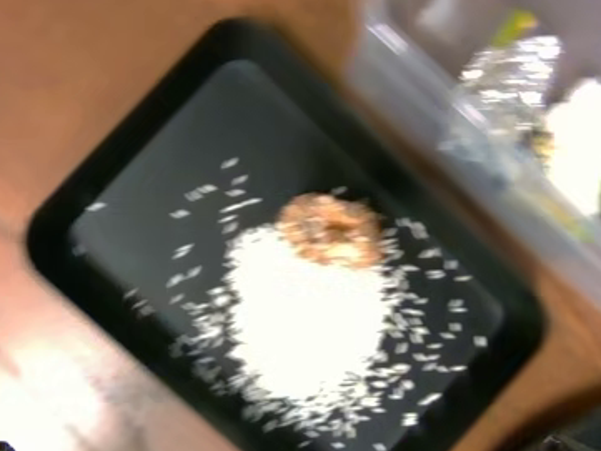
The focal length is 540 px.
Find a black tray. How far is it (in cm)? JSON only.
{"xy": [238, 107], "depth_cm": 33.6}
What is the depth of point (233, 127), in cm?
33.6
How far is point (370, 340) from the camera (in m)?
0.351
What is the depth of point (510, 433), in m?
0.369
